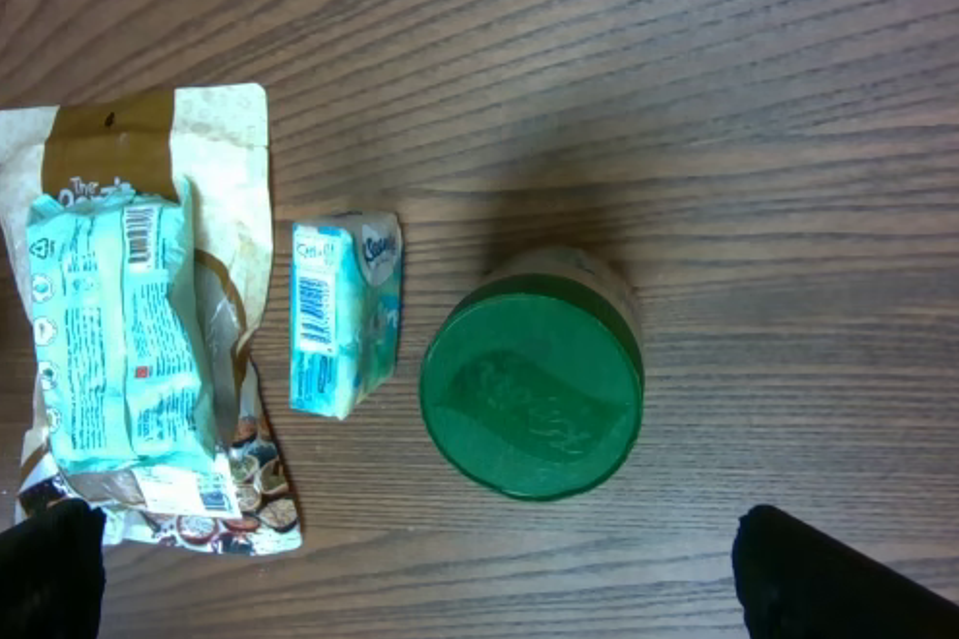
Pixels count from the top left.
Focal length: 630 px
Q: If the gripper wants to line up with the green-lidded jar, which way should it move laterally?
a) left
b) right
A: b) right
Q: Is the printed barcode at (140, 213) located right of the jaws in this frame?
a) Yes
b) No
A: b) No
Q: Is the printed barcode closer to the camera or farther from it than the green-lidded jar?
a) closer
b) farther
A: b) farther
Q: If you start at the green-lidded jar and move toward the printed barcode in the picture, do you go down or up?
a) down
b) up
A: b) up
